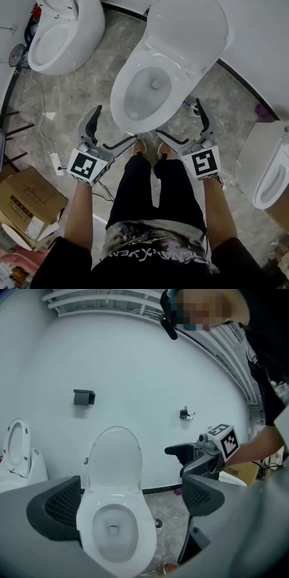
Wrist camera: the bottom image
Query: Give me the depth of the lid at pixel (113, 458). [centimetres]
Result: 50.9
Query: Give me the depth of the spot at pixel (159, 450). [centimetres]
Result: 95.9
Query: Give me the depth of the spot at pixel (172, 470). [centimetres]
Result: 105.9
Query: Give me the depth of the spot at pixel (68, 407). [centimetres]
Result: 60.2
Query: Give me the depth of the spot at pixel (106, 381). [centimetres]
Result: 70.5
Query: Give me the depth of the spot at pixel (164, 396). [centimetres]
Result: 92.4
